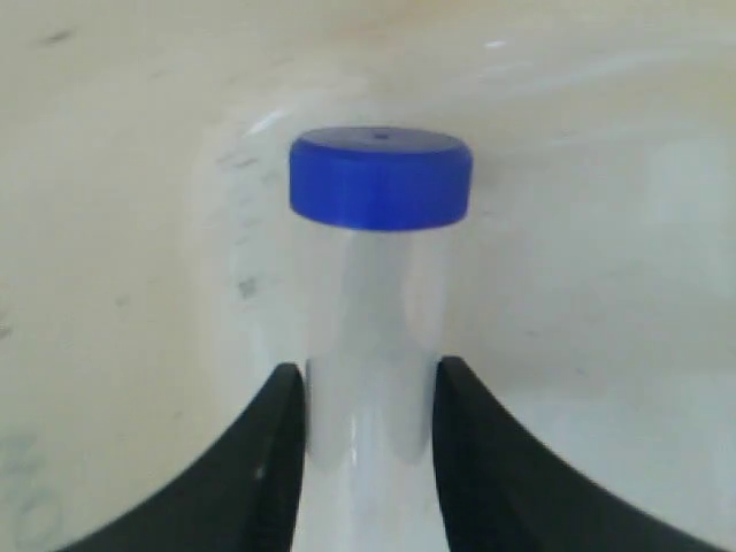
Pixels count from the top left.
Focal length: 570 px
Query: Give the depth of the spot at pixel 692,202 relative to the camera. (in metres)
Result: 0.113 metres
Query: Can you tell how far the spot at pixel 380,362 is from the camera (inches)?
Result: 4.3 inches
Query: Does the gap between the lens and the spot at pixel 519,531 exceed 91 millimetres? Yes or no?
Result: No
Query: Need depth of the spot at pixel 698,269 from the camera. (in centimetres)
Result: 11.5 centimetres
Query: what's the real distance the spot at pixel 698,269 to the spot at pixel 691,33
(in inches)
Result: 1.8 inches
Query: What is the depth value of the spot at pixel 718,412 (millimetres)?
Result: 120 millimetres
